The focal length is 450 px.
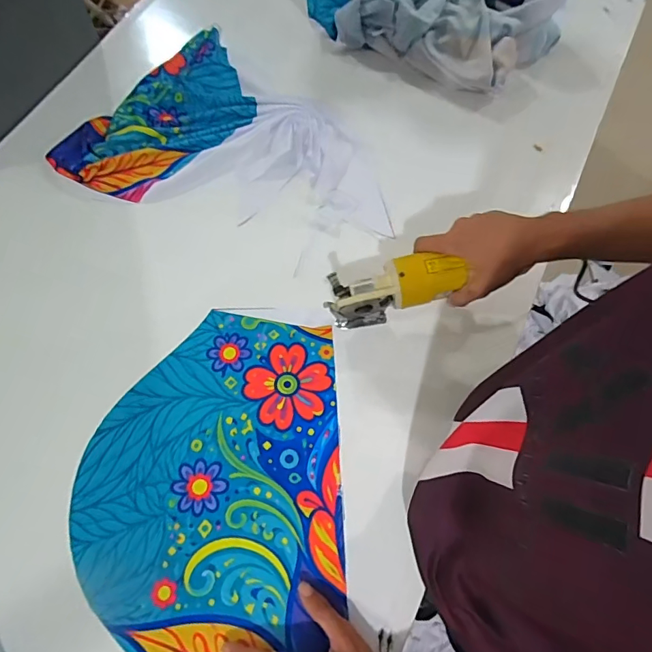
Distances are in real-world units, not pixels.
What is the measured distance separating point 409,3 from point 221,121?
352 millimetres

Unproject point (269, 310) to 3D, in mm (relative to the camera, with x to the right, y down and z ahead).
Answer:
(-75, -20, 595)

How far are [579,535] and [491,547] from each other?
112 millimetres

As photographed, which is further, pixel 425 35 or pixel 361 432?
pixel 425 35

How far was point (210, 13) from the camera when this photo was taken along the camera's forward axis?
2.509 ft

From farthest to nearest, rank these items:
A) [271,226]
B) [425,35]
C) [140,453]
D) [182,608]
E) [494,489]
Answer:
[425,35], [271,226], [140,453], [182,608], [494,489]

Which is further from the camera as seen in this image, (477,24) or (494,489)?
(477,24)

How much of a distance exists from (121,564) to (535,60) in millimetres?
923

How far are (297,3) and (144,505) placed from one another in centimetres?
83.7

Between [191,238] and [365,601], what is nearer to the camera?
[365,601]

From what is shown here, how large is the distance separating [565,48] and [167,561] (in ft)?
3.076

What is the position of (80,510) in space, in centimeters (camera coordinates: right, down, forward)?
(-26.9, 20.2, 49.5)

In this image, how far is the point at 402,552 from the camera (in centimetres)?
49.9

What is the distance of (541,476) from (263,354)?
0.351 meters

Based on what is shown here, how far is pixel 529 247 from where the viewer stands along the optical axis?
469mm

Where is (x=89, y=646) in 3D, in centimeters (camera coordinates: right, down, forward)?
(-23.9, 32.5, 45.7)

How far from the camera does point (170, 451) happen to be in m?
0.525

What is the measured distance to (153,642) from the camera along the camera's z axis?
455mm

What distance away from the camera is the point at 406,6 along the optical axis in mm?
710

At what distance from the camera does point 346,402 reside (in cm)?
55.1

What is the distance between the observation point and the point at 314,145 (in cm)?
67.4

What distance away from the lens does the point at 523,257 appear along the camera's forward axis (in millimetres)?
472

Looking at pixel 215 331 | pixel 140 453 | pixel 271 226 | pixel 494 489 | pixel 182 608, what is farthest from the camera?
pixel 271 226
